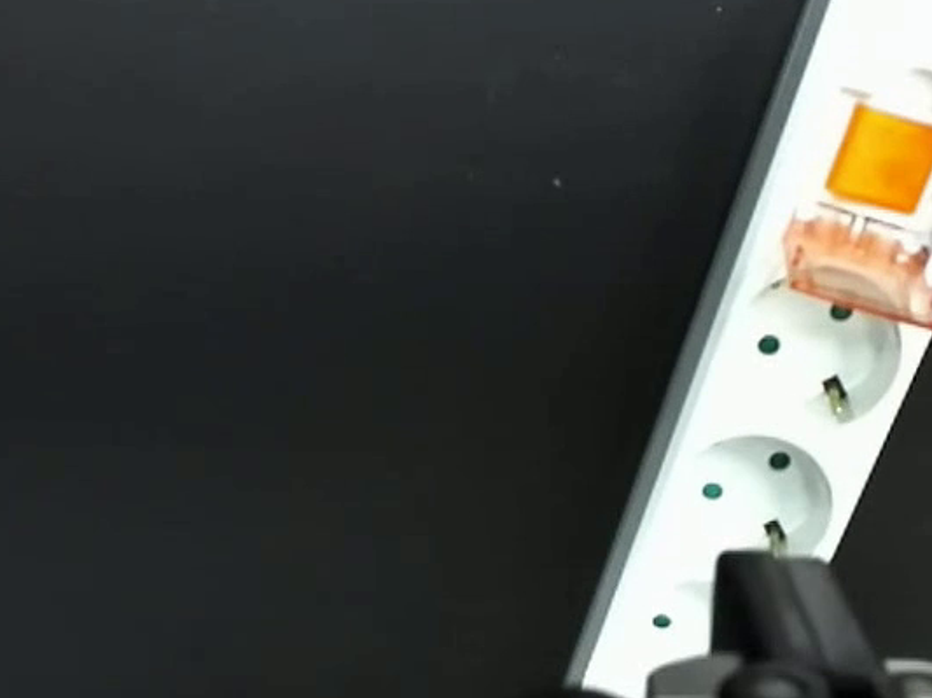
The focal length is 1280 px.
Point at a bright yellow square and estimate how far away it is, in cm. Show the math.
Position in the image: (885, 158)
Edge pixels: (842, 144), (929, 177)
Apparent size = sqrt((929 - 842)**2 + (177 - 144)**2) = 93 px
Real size ~ 2.1 cm
Depth = focal length * real size / apparent size = 1280 * 2.1 / 93 = 28.9 cm
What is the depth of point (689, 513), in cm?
33.8
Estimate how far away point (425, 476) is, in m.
0.366
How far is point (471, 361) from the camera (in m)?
0.349
